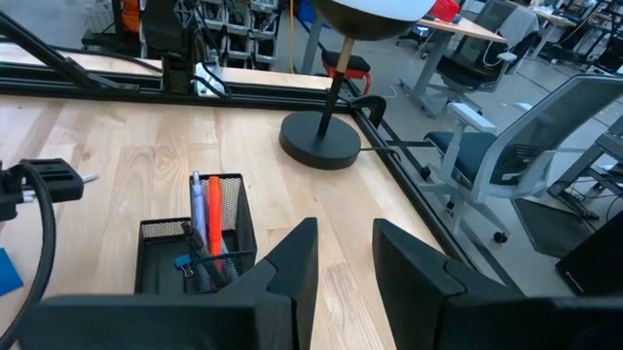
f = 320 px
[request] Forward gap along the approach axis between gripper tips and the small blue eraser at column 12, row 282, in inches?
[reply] About 5.6 in.
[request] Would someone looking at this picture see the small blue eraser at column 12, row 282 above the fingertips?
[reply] No.
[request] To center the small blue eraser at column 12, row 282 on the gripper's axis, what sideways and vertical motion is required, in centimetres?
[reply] Aligning the claw with the small blue eraser at column 12, row 282 in the gripper frame takes 29.1 cm left and 13.9 cm down.
